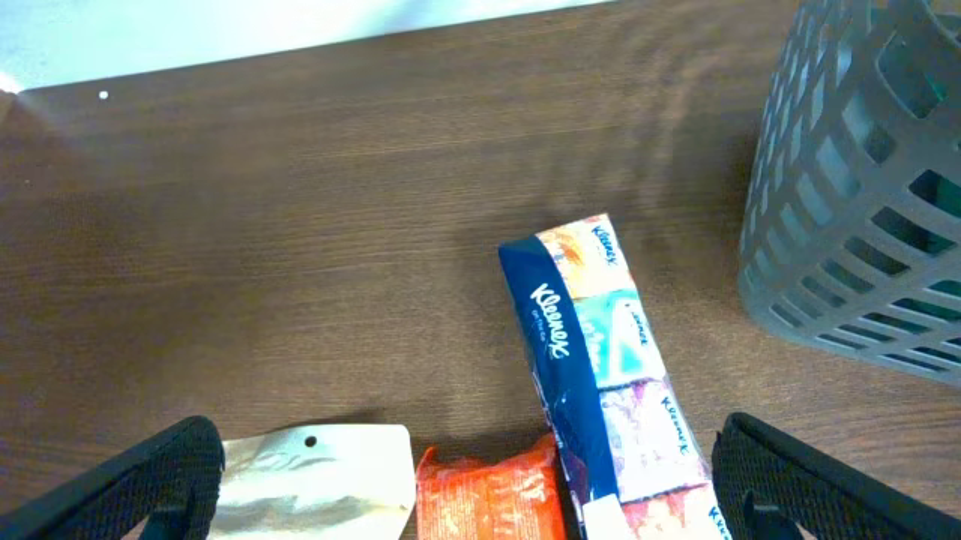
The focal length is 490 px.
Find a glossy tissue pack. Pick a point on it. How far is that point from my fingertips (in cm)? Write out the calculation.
Where the fingertips would meet: pixel (477, 444), depth ≈ 9.5 cm
Glossy tissue pack: pixel (632, 459), depth ≈ 24.3 cm
Ahead = object depth - fingertip depth = 24.3 - 9.5 = 14.8 cm
Right of the fingertips ≈ 7.6 cm
Down from the fingertips ≈ 6.0 cm
Straight-line distance = √(ahead² + right² + down²) = √(14.8² + 7.6² + 6.0²) = 17.7 cm
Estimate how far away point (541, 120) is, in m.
0.412
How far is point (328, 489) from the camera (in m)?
0.298
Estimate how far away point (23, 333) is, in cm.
39.4
